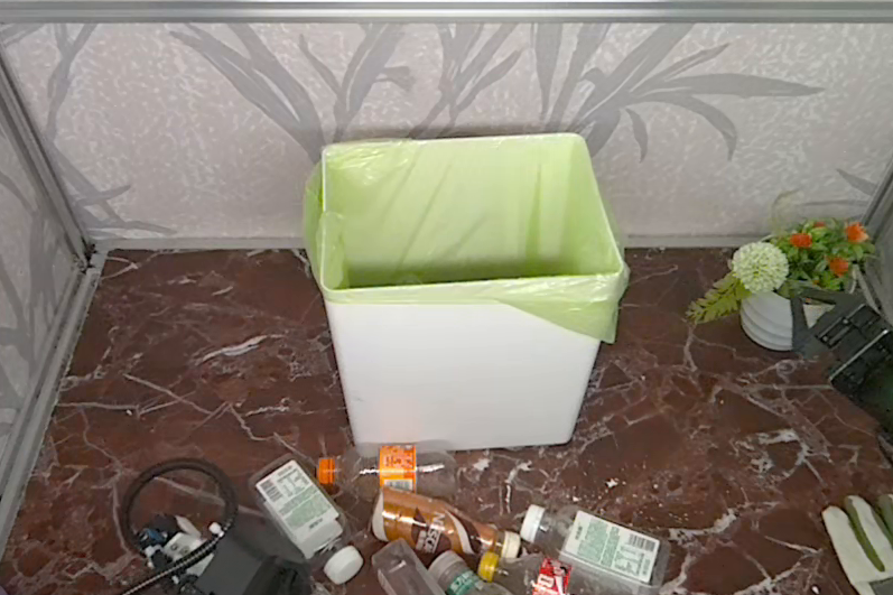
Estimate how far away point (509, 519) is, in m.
0.959
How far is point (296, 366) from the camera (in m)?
1.103
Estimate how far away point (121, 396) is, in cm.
107.5
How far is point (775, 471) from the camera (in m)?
1.003
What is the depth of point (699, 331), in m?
1.143
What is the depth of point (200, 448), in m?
1.021
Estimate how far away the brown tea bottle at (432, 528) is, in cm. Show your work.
Edge pixels: (374, 507), (490, 548)
Actual span ≈ 13.5 cm
Apparent span = sqrt((490 - 374)^2 + (548 - 507)^2) = 123 px
Focal length ≈ 820 px
Depth = focal length * actual span / apparent span = 820 * 13.5 / 123 = 90.0 cm
